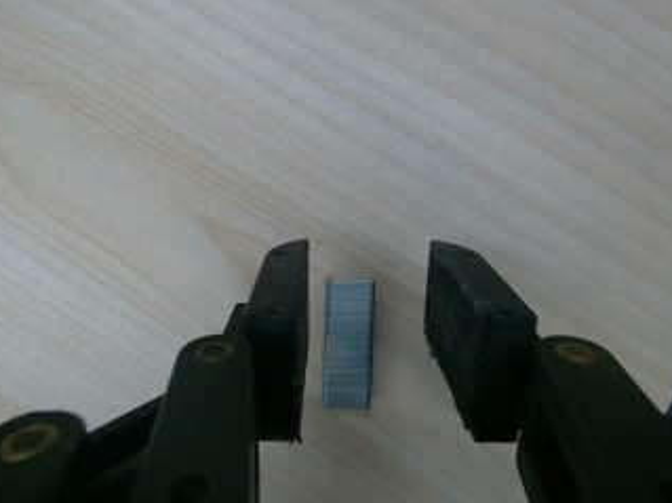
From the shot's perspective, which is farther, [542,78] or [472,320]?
[542,78]

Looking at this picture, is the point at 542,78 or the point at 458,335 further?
the point at 542,78

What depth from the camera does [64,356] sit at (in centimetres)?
12.5

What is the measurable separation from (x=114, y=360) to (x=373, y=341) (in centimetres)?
7.3

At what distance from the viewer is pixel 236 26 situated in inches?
5.13

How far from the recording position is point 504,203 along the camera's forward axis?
0.134 m

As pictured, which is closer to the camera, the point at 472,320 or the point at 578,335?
the point at 472,320

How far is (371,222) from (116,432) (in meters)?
0.087

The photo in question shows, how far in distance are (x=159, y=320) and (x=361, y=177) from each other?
70mm

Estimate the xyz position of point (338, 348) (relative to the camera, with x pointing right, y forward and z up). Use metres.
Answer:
(0.001, 0.120, -0.025)

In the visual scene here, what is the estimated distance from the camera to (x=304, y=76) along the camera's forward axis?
131 millimetres

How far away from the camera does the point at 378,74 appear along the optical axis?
0.132m

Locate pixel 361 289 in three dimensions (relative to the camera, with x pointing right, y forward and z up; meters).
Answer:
(0.007, 0.121, -0.010)

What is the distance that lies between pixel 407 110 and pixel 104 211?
0.091 m

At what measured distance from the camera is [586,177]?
13.5cm

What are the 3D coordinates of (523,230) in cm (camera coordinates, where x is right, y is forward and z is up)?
(5.5, 13.4, 0.6)

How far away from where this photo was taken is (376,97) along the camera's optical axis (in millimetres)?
132

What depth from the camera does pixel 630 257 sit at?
0.136 m

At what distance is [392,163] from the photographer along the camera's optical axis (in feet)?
0.433

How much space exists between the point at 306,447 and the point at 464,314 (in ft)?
0.242

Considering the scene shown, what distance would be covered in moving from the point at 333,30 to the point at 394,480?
131 millimetres
